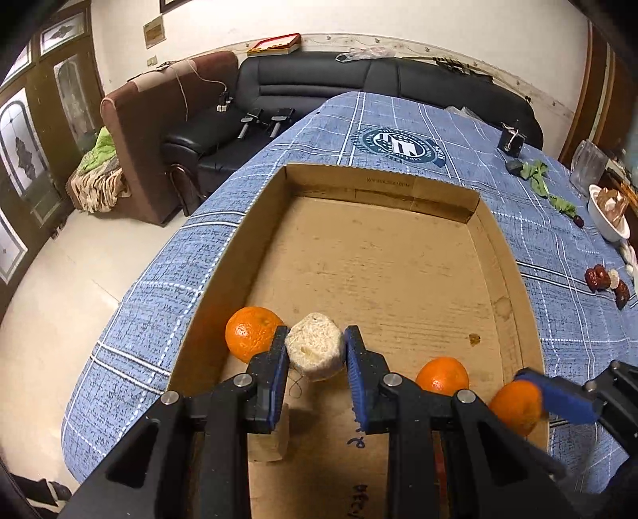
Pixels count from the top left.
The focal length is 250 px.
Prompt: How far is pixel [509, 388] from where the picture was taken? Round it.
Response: 10 cm

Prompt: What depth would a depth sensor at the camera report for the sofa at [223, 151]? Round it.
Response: 106 cm

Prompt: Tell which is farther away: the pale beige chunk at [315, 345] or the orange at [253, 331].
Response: The orange

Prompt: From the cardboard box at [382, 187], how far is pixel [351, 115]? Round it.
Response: 29 cm

